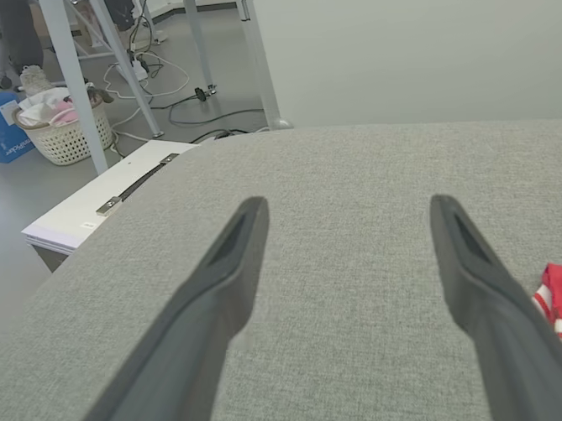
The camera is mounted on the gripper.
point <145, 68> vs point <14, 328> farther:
point <145, 68>
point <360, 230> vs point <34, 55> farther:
point <34, 55>
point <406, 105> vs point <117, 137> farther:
point <117, 137>
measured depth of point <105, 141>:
140 cm
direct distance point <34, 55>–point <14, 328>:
215 cm
